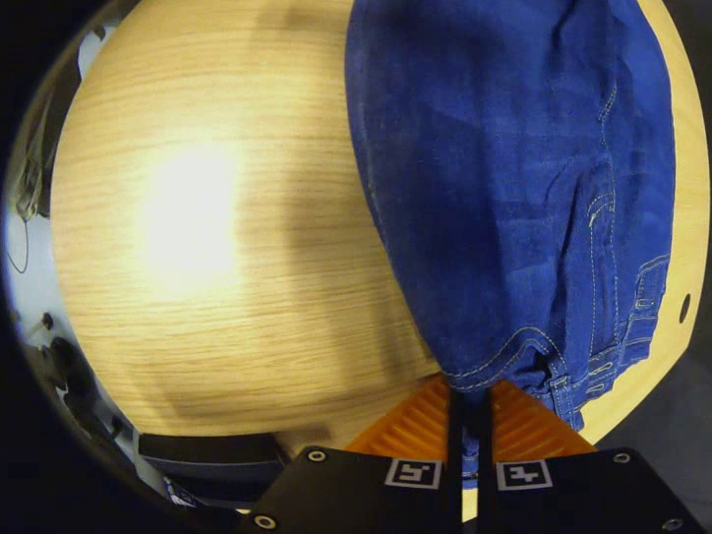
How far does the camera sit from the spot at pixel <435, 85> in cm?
9.3
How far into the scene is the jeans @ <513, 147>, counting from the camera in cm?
10.7
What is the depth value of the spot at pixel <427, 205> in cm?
10.4
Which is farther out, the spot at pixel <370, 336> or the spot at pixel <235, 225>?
spot at pixel <370, 336>
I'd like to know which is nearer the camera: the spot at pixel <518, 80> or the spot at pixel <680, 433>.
spot at pixel <518, 80>
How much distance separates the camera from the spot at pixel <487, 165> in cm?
10.6
